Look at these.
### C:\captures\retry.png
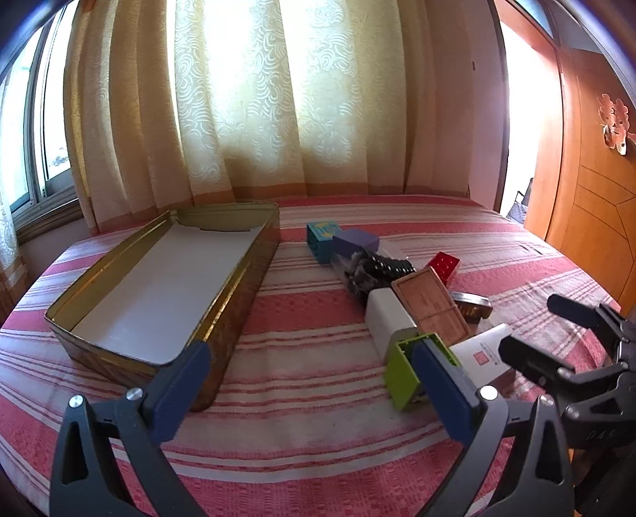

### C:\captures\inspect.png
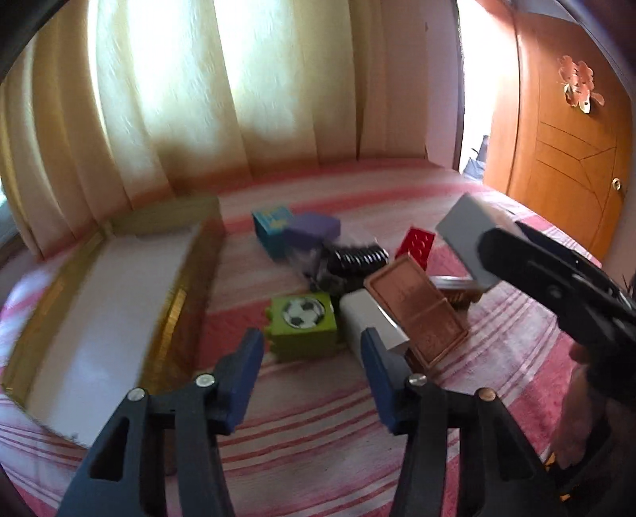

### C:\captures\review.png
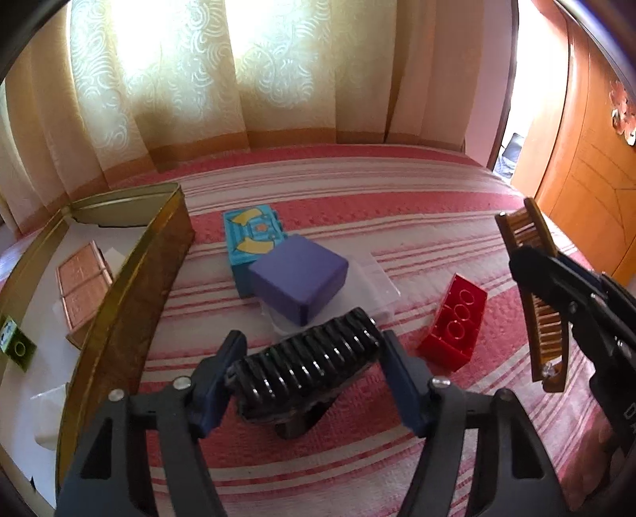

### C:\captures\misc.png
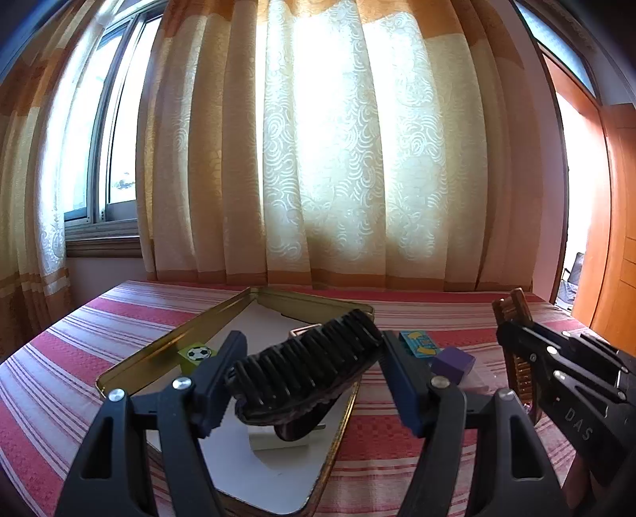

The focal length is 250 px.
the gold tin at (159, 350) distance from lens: 20.8 cm
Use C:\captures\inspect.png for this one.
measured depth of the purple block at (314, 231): 19.9 cm
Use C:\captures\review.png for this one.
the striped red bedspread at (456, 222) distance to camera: 24.3 cm
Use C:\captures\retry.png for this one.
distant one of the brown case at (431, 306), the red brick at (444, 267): The red brick
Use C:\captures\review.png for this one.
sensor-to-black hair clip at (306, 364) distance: 8.6 cm
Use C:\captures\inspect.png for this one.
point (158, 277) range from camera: 22.4 cm
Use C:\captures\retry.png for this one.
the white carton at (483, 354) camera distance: 13.6 cm
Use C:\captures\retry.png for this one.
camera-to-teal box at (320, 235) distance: 29.2 cm
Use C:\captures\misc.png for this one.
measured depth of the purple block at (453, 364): 19.9 cm
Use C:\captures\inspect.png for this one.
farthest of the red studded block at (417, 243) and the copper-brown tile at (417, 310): The red studded block
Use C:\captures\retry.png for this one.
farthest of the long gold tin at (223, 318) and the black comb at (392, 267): The black comb
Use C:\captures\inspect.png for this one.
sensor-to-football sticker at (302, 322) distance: 14.6 cm
